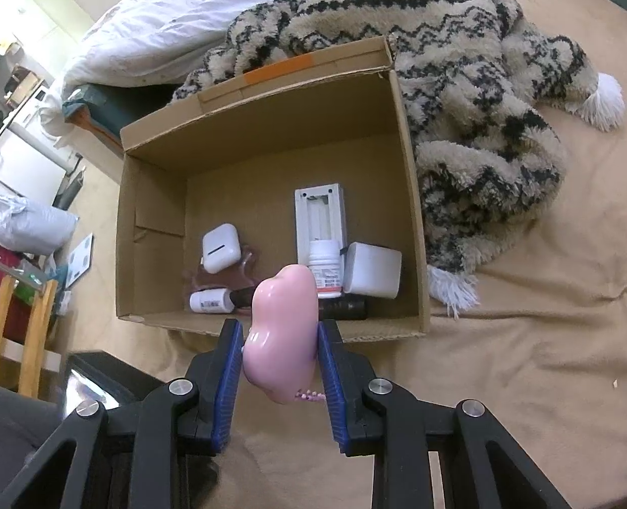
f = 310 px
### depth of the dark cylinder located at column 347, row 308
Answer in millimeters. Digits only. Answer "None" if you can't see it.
254

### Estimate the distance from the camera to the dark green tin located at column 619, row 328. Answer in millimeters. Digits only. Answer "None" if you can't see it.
None

